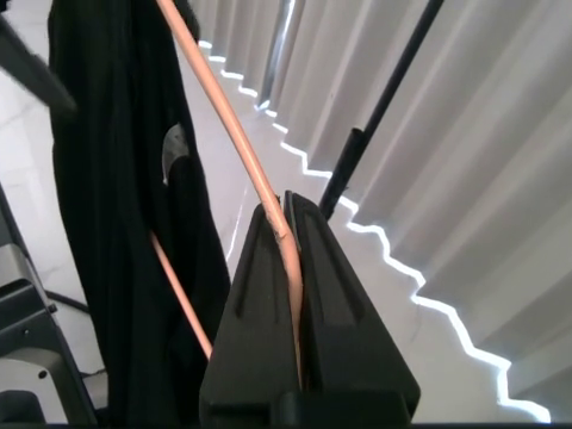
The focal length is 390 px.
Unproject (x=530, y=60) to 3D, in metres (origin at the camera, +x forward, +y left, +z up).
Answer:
(1.000, -0.600, 0.381)

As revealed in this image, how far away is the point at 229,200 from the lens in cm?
159.7

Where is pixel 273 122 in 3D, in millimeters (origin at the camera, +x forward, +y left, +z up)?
(1989, 69, 476)

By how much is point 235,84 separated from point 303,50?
620 mm

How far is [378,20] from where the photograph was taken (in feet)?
4.313

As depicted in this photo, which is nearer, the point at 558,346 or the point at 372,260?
the point at 558,346

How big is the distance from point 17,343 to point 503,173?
3.985ft

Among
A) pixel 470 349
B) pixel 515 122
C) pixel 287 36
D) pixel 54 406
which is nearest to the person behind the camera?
pixel 54 406

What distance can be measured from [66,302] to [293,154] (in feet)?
3.815

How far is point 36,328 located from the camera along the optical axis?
0.370 metres

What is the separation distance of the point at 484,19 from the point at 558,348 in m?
0.930

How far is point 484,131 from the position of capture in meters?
1.156

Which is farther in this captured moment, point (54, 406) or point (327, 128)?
point (327, 128)

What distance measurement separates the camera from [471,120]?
1.181m

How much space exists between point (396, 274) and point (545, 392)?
21.99 inches

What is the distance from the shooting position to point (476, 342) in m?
1.349

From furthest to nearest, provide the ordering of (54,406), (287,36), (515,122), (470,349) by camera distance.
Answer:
1. (287,36)
2. (470,349)
3. (515,122)
4. (54,406)

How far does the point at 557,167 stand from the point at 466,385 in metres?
0.730

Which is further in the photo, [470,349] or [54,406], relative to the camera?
[470,349]

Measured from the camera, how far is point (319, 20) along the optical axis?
1.521 meters

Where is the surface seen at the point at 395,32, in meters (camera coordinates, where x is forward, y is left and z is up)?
(1.290, -0.352, 0.594)

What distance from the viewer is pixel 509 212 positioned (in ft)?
3.828

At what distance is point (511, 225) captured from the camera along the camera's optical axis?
46.26 inches
